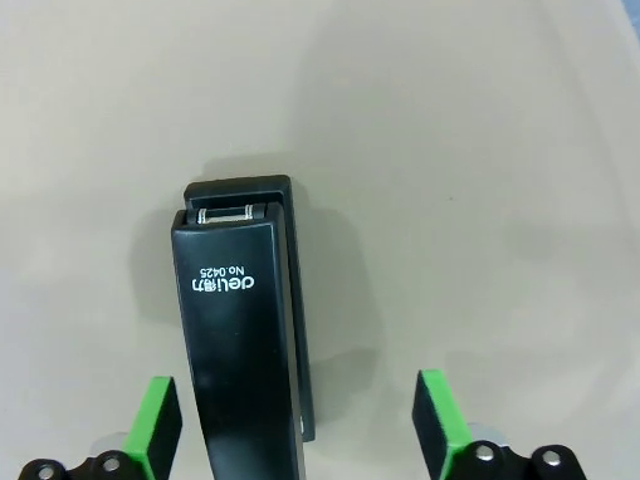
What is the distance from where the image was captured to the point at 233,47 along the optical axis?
0.393ft

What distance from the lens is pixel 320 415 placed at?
0.616 feet

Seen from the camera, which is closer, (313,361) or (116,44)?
(116,44)

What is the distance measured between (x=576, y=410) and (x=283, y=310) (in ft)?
0.574

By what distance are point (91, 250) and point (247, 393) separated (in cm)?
8.0

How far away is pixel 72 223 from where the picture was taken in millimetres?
144

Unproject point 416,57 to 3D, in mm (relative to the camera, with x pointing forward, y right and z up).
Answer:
(122, 28, 52)

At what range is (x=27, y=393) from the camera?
187 millimetres

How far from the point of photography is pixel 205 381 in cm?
11.5

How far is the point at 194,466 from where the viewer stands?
0.684 feet

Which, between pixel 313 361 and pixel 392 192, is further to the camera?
pixel 313 361

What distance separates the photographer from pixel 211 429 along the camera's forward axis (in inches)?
4.70

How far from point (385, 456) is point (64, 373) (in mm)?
157

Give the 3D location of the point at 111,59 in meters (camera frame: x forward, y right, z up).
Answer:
(0.119, -0.061, 0.055)

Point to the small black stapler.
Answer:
(242,362)

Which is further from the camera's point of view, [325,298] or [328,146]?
[325,298]

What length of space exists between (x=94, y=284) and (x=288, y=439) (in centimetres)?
9.3

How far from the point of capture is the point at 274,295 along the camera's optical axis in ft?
0.361
